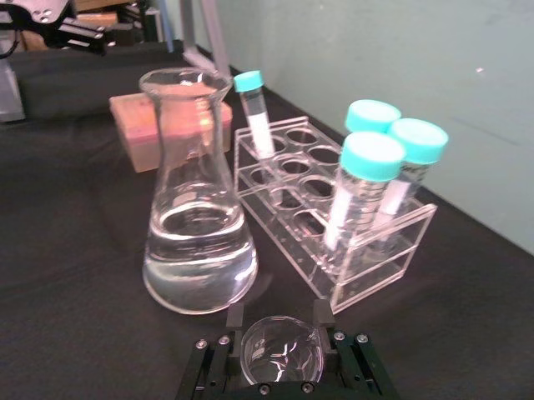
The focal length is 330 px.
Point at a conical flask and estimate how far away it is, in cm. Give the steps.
Pixel: (198, 232)
Opposite edges: (197, 68), (201, 314)
Span in pixels = sqrt((201 - 197)^2 + (314 - 68)^2) = 246 px
True span: about 15.7 cm
Depth = focal length * true span / span in pixels = 330 * 15.7 / 246 = 21.1 cm
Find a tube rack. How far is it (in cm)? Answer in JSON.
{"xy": [335, 293], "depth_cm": 22.3}
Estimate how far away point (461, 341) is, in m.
0.23
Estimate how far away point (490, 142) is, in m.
0.55
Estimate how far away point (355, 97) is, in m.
0.75
